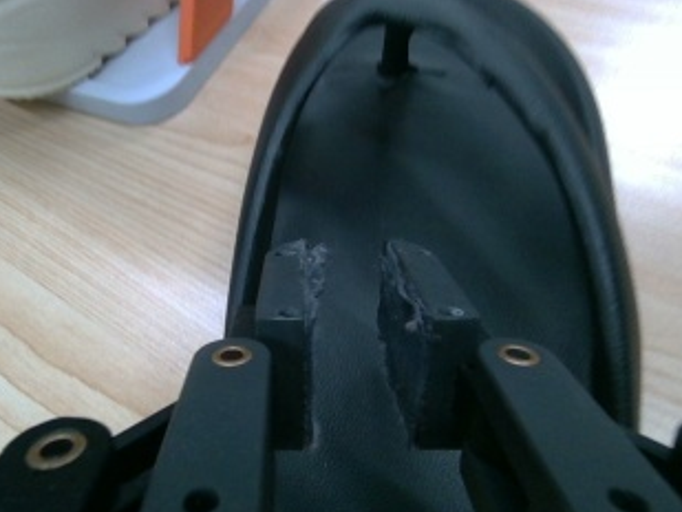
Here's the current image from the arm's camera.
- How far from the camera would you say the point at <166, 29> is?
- From where the picture was taken, the point at <166, 29> is about 22.5 centimetres away.
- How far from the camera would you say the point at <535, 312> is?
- From where the picture was taken, the point at <535, 312> is about 13.8 centimetres away.
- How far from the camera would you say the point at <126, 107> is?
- From where the picture was taken, the point at <126, 107> is about 20.2 centimetres away.
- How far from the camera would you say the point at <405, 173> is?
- From where the picture was taken, the point at <405, 173> is about 17.7 centimetres away.
